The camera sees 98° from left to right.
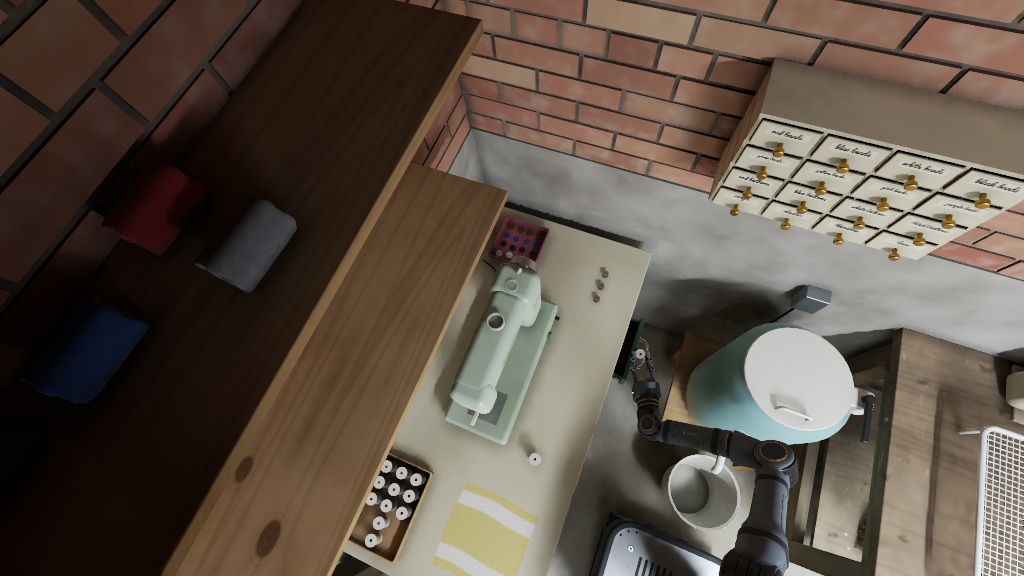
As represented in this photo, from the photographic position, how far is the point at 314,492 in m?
0.768

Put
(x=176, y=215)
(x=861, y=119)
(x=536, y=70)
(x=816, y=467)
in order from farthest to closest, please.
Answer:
1. (x=816, y=467)
2. (x=536, y=70)
3. (x=861, y=119)
4. (x=176, y=215)

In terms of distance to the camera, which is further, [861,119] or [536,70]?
[536,70]

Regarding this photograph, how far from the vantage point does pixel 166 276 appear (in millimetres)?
483

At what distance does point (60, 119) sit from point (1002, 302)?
180.9 cm

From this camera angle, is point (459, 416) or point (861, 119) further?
point (459, 416)

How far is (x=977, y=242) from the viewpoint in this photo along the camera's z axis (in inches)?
38.95

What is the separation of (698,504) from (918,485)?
0.819 m

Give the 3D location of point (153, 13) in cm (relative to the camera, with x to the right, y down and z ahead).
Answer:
(-37.8, -28.9, 47.2)

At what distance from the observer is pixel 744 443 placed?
1.131 metres

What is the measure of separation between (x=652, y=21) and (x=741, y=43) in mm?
162

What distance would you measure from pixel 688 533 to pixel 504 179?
160.2 cm

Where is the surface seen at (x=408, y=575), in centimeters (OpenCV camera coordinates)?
(-27.3, 75.9, 118.4)

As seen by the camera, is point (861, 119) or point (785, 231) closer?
point (861, 119)

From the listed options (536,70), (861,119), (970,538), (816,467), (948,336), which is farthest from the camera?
(816,467)

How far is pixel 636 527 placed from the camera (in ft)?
5.414

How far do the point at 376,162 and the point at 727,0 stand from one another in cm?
65.2

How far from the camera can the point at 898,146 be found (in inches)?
28.01

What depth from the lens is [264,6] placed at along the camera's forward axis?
1.912ft

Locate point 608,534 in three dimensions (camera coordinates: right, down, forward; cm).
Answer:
(35.7, 91.2, 165.8)

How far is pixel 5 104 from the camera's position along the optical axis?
0.385m

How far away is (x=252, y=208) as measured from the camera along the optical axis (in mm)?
440

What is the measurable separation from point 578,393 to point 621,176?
2.088 ft
